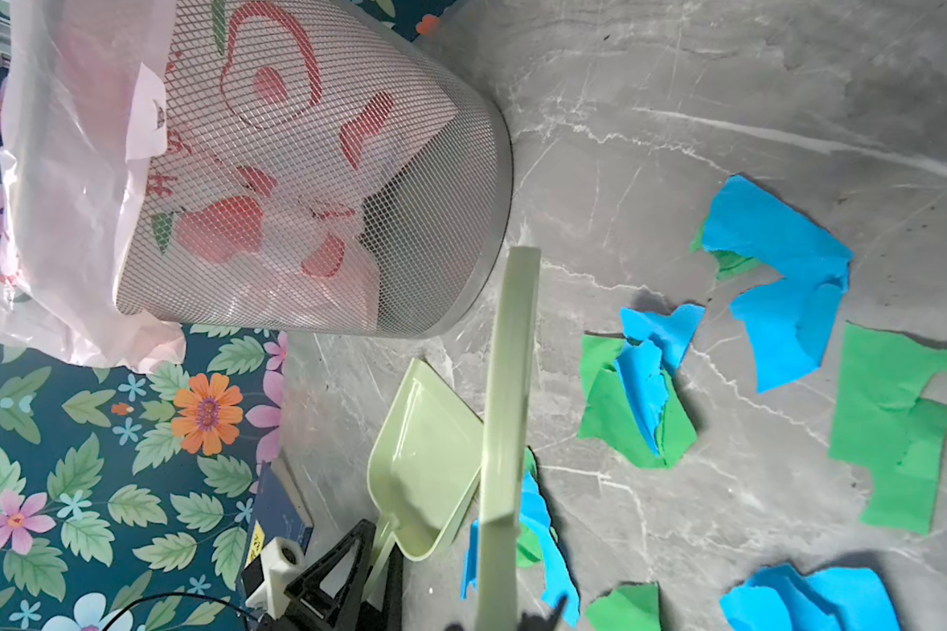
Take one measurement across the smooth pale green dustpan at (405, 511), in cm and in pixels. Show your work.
Physical span ~ 18.3 cm
Edge pixels: (374, 585), (456, 395)
Apparent span = sqrt((456 - 374)**2 + (585 - 395)**2) = 207 px
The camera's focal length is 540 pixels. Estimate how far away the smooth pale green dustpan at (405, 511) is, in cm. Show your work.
Depth = focal length * physical span / apparent span = 540 * 18.3 / 207 = 47.7 cm
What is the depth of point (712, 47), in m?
0.30
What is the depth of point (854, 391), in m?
0.23
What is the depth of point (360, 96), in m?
0.36
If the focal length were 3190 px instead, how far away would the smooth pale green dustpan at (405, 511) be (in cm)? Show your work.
Depth = focal length * physical span / apparent span = 3190 * 18.3 / 207 = 282.0 cm
